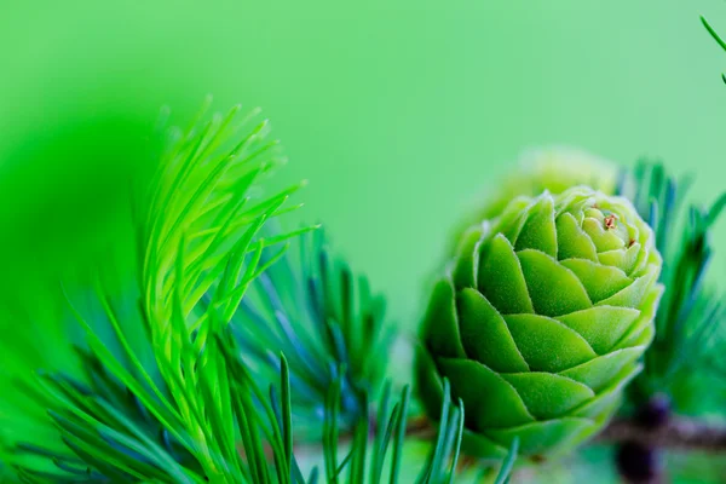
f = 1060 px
(1) How far is the green pine cone at pixel (542, 322) from me, looking through this camera?
a) 9.2 cm
b) 4.6 cm
c) 2.3 cm
Solution: a) 9.2 cm
(2) For a two-finger grasp, how wide is the green pine cone at pixel (542, 322)?
a) 8.2 cm
b) 1.9 cm
c) 3.9 cm
d) 17.1 cm
Solution: b) 1.9 cm
